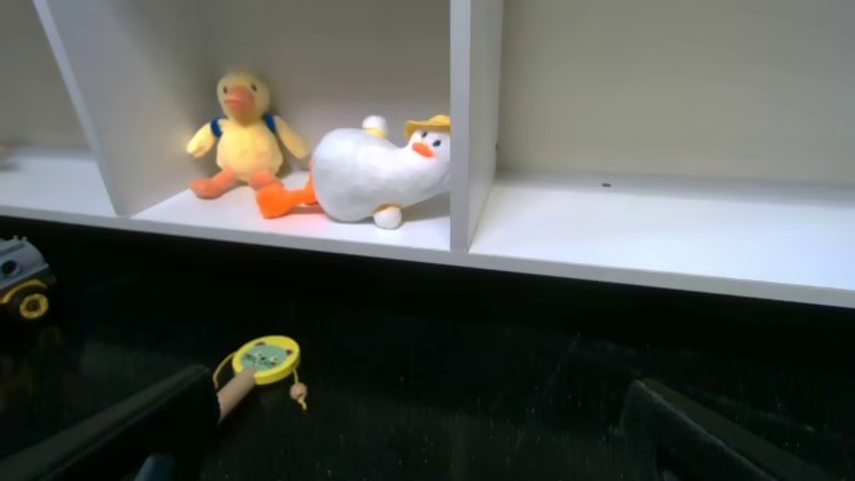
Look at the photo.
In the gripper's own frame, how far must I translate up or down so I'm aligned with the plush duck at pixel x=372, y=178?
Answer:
Down 1.7 inches
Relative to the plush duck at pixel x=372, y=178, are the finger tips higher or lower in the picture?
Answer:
Lower
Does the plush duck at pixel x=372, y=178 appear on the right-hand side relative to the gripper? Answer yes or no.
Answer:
No
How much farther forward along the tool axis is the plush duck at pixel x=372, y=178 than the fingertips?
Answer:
About 9.8 inches
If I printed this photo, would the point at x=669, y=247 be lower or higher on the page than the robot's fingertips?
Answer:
Higher
